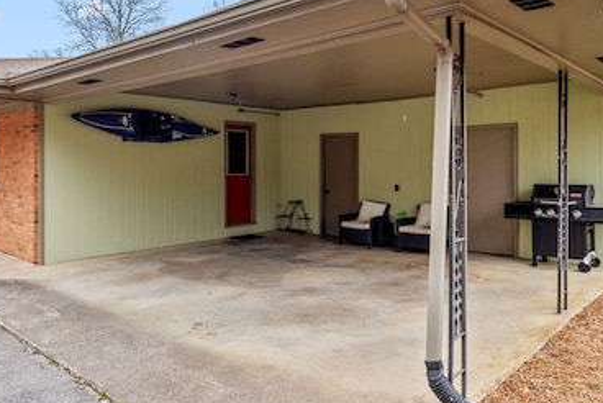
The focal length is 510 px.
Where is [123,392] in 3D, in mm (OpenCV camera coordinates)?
(-1061, 1134, 3000)

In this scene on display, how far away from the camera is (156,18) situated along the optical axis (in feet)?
65.3

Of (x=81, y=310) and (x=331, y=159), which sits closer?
(x=81, y=310)

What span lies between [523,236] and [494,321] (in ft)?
11.5

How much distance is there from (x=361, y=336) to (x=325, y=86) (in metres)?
4.00

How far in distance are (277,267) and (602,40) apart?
423 centimetres

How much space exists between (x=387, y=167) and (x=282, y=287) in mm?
3898

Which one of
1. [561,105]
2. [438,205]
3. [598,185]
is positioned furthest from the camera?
[598,185]

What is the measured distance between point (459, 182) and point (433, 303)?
0.71 m

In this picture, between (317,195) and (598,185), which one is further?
(317,195)

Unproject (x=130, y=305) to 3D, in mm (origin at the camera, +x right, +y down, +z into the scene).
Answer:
(-1645, 997, 4792)

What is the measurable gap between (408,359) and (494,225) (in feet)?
15.9

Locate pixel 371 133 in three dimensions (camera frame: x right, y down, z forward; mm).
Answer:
(1153, -1191, 9098)

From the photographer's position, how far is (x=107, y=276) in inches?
235

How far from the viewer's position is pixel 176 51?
4102 mm

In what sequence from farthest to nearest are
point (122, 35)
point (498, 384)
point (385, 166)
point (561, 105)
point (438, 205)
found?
point (122, 35), point (385, 166), point (561, 105), point (498, 384), point (438, 205)

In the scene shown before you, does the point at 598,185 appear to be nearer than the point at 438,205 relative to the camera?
No

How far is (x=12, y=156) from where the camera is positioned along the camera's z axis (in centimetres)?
666

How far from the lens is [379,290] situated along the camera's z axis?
574 cm

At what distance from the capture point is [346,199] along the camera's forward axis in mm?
9587

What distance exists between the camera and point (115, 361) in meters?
3.44

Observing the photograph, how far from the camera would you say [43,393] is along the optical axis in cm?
296

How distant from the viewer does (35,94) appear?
586cm
